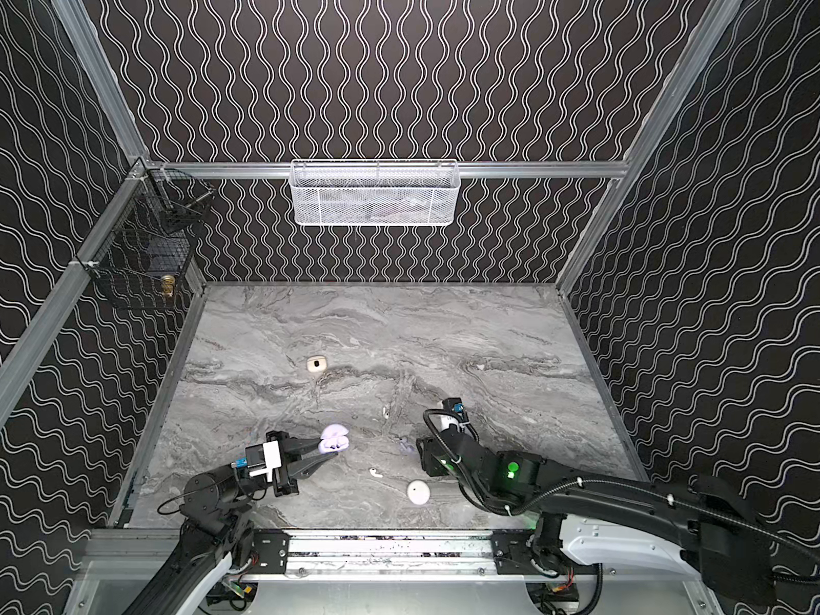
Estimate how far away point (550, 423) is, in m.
0.93
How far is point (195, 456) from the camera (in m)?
0.89
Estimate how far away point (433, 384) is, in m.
1.00
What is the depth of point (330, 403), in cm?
96.6
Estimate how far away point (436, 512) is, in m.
0.81
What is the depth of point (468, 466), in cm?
60.2
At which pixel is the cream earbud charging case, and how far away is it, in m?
(315, 364), 1.017 m
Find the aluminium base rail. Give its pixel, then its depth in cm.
(509, 564), 74.1 cm
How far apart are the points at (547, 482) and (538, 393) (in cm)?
48.4
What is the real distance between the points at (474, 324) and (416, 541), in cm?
61.3
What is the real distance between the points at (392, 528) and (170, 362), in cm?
76.1
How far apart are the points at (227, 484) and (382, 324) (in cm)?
66.2
